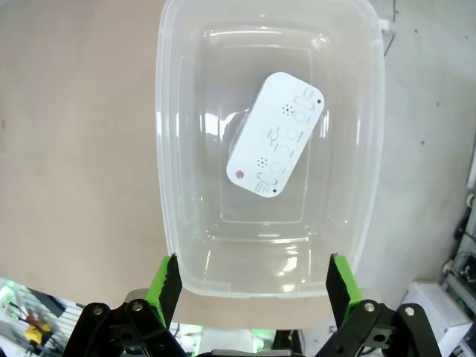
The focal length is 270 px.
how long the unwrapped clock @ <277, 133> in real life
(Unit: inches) Roughly 5.3 in at its longest.
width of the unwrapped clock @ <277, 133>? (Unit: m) 0.070 m, roughly.
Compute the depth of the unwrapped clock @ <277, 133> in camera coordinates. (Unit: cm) The depth is 28.7 cm.
